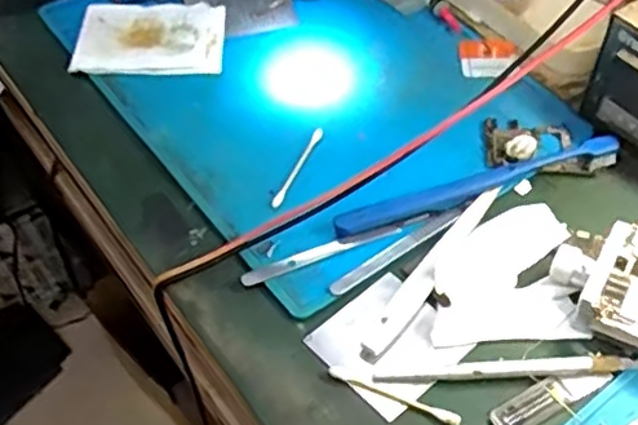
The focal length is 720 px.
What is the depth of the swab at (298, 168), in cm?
46.0
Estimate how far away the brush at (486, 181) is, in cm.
44.2
